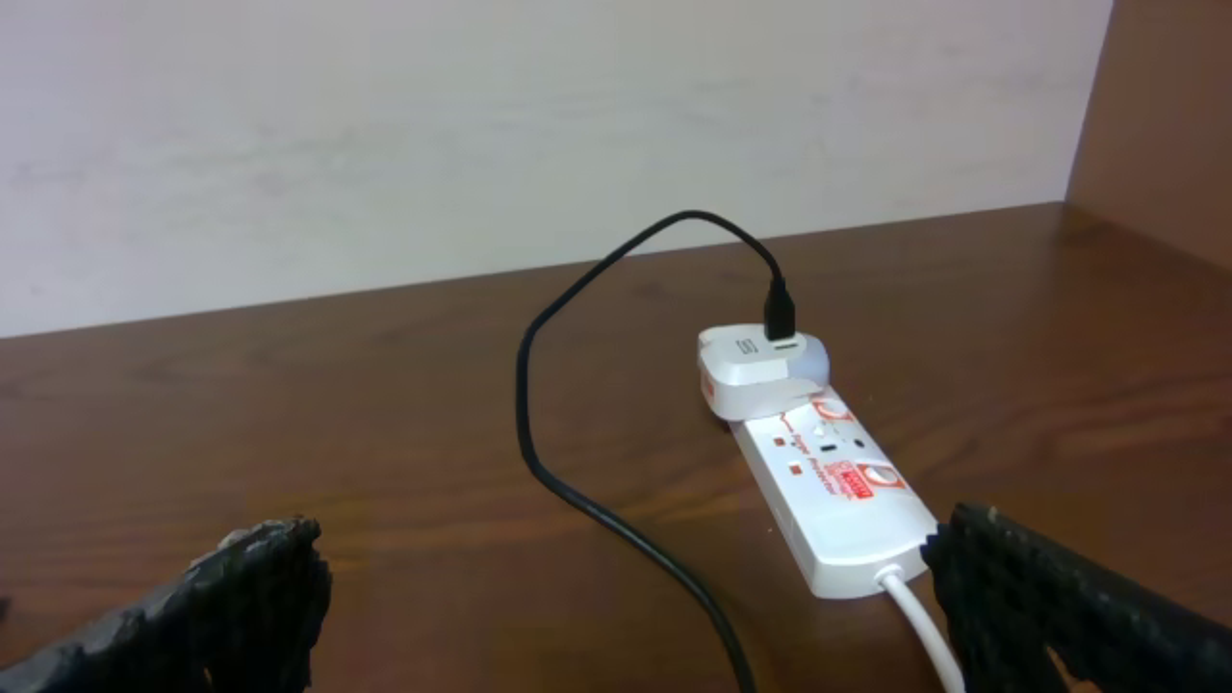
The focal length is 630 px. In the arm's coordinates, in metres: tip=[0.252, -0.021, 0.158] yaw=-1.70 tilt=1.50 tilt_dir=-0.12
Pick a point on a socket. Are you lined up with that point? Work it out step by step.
Socket: pixel (828, 472)
Where the gripper would land, going straight down: below the image
Error right in the image ≈ 0.093 m
Error up in the image ≈ 0.171 m
Image right, in the arm's axes = (cos(yaw), sin(yaw)) = (cos(-1.70), sin(-1.70)) = (-0.129, -0.992)
Image up, in the arm's axes = (-sin(yaw), cos(yaw)) = (0.992, -0.129)
Move = error right × image right + error up × image up = 0.093 × (-0.129, -0.992) + 0.171 × (0.992, -0.129) = (0.158, -0.114) m
New position = tip + move = (0.252, -0.021) + (0.158, -0.114) = (0.410, -0.135) m
Length of the move = √(0.158² + (-0.114)²) = 0.195 m
Lined up (within 0.02 m)? 0.195 ≥ 0.02, so no
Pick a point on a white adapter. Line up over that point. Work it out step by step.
White adapter: pixel (759, 366)
Where the gripper would land, going straight down: below the image
Error right in the image ≈ 0.069 m
Error up in the image ≈ 0.223 m
Image right, in the arm's axes = (cos(yaw), sin(yaw)) = (cos(-1.70), sin(-1.70)) = (-0.129, -0.992)
Image up, in the arm's axes = (-sin(yaw), cos(yaw)) = (0.992, -0.129)
Move = error right × image right + error up × image up = 0.069 × (-0.129, -0.992) + 0.223 × (0.992, -0.129) = (0.212, -0.097) m
New position = tip + move = (0.252, -0.021) + (0.212, -0.097) = (0.464, -0.118) m
Length of the move = √(0.212² + (-0.097)²) = 0.233 m
Already lined up (within 0.02 m)? 0.233 ≥ 0.02, so no
